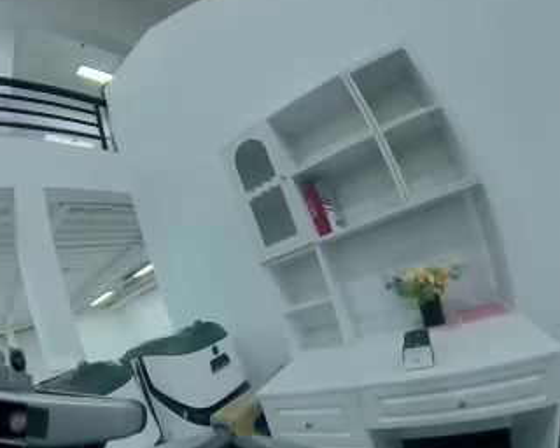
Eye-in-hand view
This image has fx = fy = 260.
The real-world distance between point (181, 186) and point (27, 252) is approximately 113.0 centimetres.
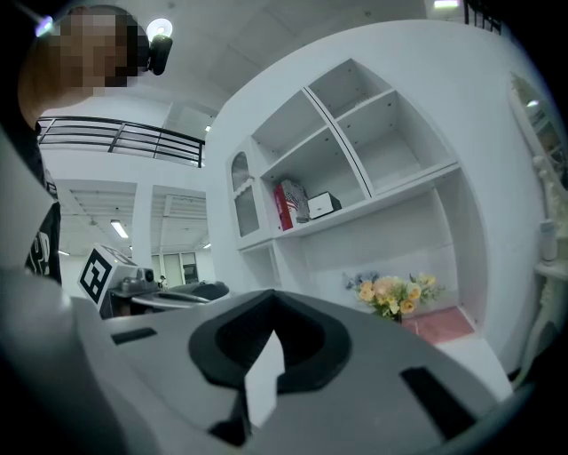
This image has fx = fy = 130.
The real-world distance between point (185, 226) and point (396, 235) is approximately 406.7 centimetres.
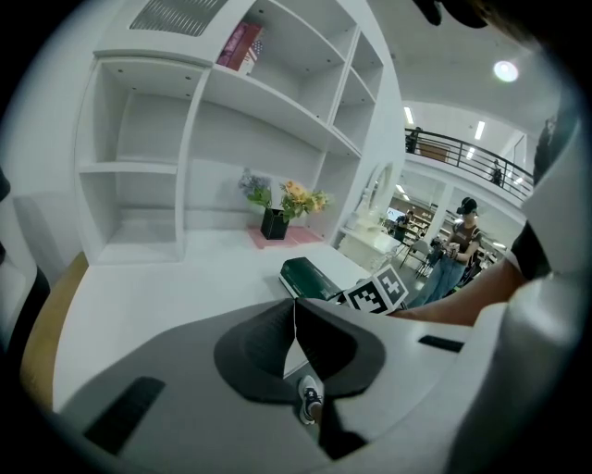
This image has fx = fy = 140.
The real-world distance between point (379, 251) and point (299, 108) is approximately 111.1 centimetres.
